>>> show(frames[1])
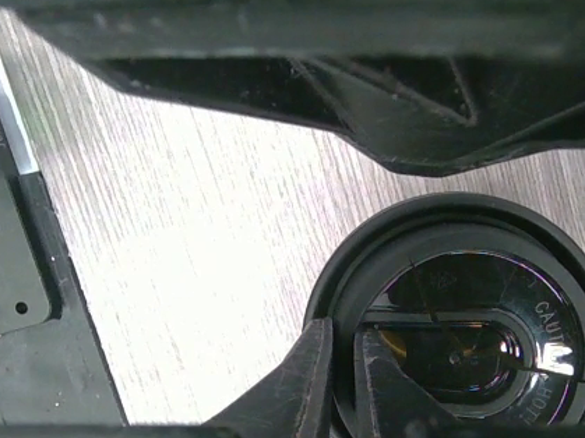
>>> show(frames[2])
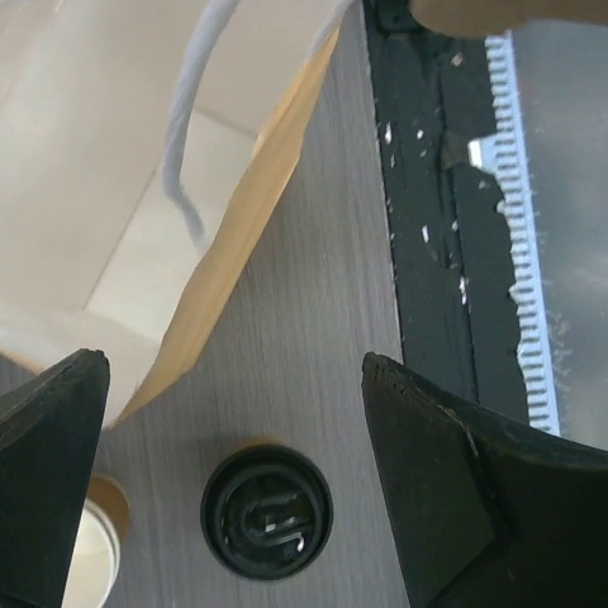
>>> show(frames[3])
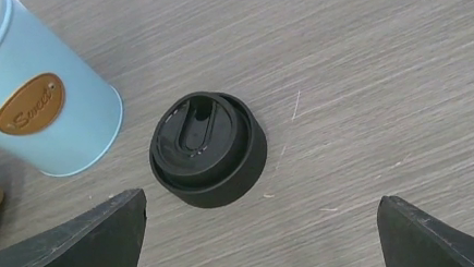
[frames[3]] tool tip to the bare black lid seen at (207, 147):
16.7 centimetres
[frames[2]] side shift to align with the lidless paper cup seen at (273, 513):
2.2 centimetres right
